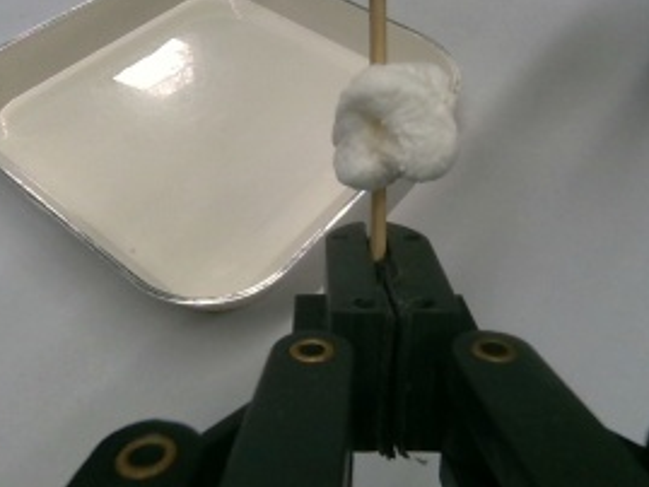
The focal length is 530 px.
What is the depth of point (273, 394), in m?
0.064
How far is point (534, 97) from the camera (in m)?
0.224
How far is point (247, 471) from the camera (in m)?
0.052
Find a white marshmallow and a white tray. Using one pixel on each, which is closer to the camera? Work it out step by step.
White marshmallow: pixel (399, 124), depth ~ 8.6 cm
White tray: pixel (158, 153), depth ~ 19.4 cm
Depths: 8.6 < 19.4
Closer to the camera: white marshmallow
